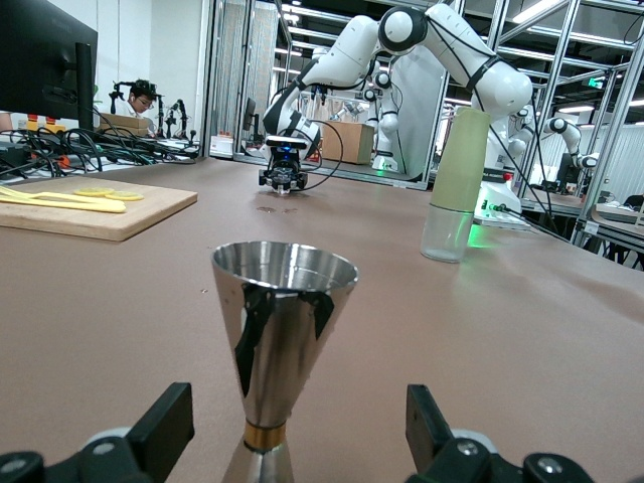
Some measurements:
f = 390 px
1. What planar move lines the claw up with the jigger at column 285, row 292, no forward motion?
left 0.0 cm, up 5.4 cm
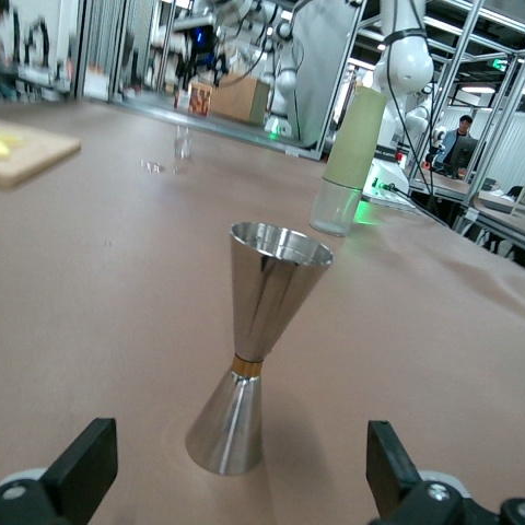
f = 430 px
2. What planar move lines the claw up with the jigger at column 280, row 263, no forward motion?
right 1.4 cm, up 6.3 cm
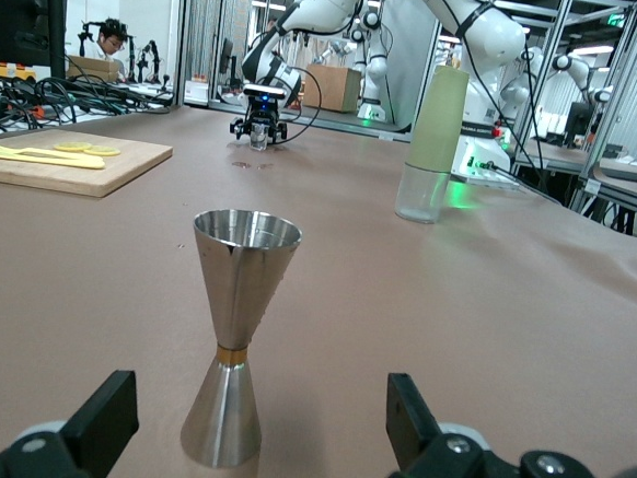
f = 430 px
3. What planar move lines the claw up with the jigger at column 239, row 298, no forward motion?
left 1.2 cm, up 2.7 cm
